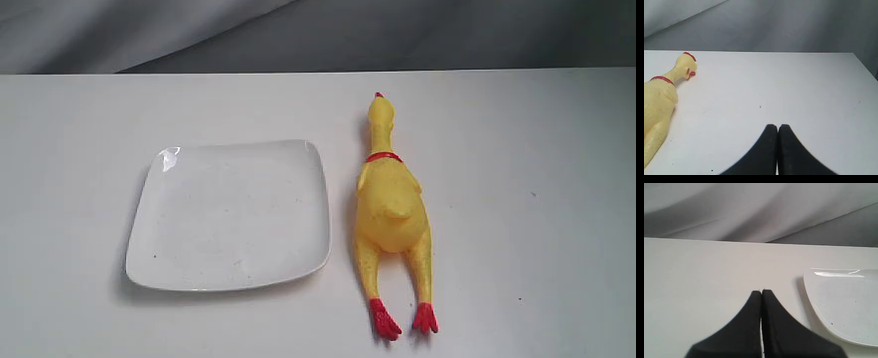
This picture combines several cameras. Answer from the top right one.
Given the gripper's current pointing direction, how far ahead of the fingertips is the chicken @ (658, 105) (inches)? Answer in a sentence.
The along-axis distance from the fingertips to the chicken @ (658, 105) works out to 8.8 inches.
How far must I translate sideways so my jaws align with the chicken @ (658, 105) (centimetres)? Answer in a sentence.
The left/right displacement of the chicken @ (658, 105) relative to the tool tip is 19.5 centimetres to the left.
